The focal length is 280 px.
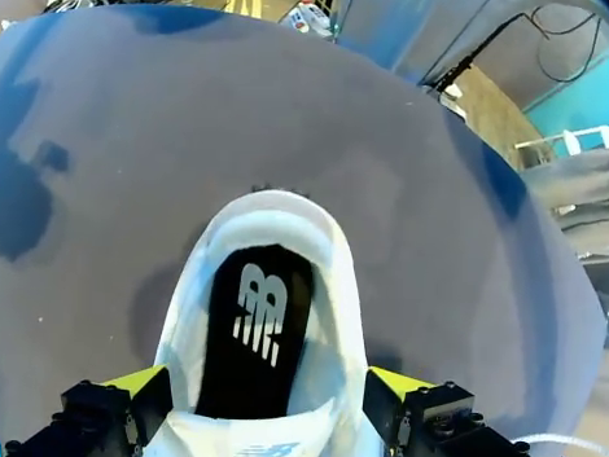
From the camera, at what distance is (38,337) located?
0.479ft

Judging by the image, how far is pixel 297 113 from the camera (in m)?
0.232

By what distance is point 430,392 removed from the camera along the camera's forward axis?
0.226 ft

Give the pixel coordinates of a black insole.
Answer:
(259, 326)

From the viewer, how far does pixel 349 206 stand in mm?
221

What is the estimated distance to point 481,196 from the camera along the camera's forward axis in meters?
0.254

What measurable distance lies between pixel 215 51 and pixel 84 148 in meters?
0.165

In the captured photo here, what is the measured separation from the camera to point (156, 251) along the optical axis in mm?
186

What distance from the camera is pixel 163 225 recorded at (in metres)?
0.192

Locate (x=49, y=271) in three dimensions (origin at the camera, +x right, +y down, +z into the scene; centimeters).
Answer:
(-22.4, 2.9, 16.3)

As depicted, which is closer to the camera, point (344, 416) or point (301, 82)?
point (344, 416)

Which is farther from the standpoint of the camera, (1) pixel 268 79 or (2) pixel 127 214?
(1) pixel 268 79

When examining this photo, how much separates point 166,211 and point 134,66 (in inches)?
7.31

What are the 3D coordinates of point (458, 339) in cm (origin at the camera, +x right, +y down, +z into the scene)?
(15.1, 9.8, 21.7)

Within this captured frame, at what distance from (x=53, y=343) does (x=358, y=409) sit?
253mm

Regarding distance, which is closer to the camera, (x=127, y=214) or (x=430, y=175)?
(x=127, y=214)

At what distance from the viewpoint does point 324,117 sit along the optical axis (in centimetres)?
23.6

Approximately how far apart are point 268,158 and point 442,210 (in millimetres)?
165
